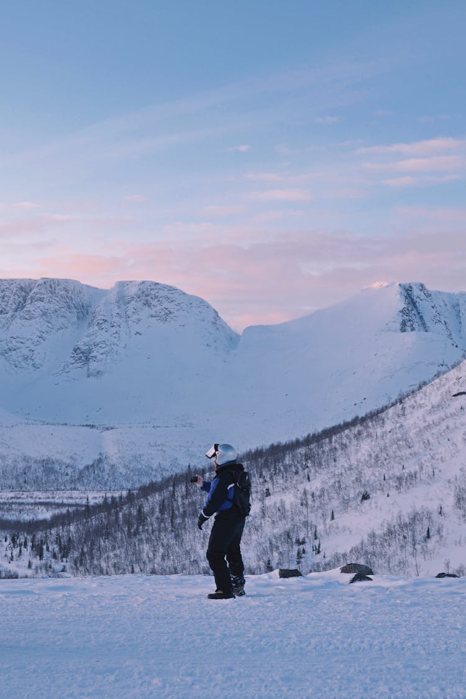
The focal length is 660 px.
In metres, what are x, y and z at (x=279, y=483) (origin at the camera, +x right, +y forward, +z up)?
(3.66, 51.34, -10.48)

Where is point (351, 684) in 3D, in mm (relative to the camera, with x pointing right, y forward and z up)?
(938, 5207, -2653)

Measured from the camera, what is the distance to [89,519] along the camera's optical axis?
6731cm

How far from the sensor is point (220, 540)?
9.05 meters

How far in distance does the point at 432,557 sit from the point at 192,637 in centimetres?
2362

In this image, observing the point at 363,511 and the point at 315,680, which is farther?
the point at 363,511

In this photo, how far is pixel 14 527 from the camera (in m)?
71.4

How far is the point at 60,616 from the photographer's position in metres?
7.72

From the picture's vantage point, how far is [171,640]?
6.51m

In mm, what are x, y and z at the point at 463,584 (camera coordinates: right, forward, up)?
(3446, 9812, -3515)

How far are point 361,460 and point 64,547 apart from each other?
2683 cm

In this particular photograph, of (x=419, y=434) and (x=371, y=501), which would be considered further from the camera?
(x=419, y=434)

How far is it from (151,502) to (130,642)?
5989cm

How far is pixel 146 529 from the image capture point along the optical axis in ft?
177

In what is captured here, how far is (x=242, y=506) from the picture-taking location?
9.03m

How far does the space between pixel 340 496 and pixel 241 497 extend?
111 ft

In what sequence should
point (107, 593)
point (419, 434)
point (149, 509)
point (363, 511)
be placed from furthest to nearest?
point (149, 509)
point (419, 434)
point (363, 511)
point (107, 593)

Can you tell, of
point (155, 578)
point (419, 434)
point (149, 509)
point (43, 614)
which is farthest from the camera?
point (149, 509)

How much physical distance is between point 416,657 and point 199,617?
2676mm

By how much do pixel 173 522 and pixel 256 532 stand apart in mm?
13182

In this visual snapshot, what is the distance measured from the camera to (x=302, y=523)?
3959 centimetres

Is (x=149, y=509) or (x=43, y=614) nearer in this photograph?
(x=43, y=614)

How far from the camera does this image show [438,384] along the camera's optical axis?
52094 mm
